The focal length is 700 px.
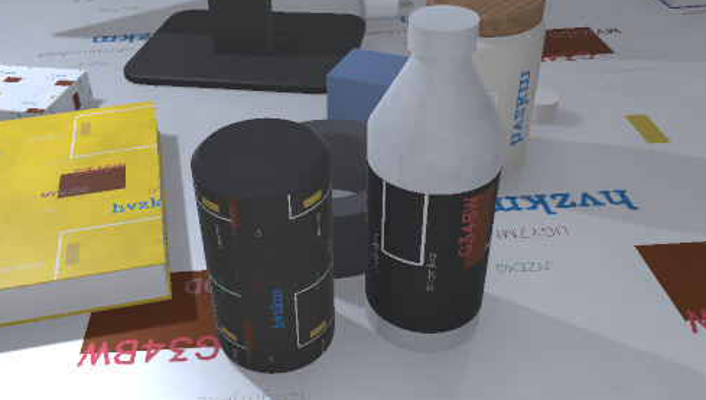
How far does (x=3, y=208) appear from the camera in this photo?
0.438 metres

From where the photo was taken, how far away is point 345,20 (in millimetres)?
733

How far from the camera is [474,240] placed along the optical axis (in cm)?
34.6

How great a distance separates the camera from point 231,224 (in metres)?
0.309

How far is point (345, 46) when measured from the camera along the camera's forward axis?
681 mm

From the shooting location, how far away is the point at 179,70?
644mm

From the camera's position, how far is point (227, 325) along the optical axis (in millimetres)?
356

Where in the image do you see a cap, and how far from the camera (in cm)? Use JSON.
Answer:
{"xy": [545, 107], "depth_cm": 56.9}

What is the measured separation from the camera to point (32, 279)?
0.384 metres

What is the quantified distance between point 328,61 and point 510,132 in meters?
0.229

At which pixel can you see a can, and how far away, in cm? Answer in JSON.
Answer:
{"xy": [267, 241], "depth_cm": 31.3}

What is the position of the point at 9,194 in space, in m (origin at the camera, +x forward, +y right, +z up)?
(0.451, -0.232, 0.004)

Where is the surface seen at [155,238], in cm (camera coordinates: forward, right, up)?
(41.4, -12.0, -2.4)
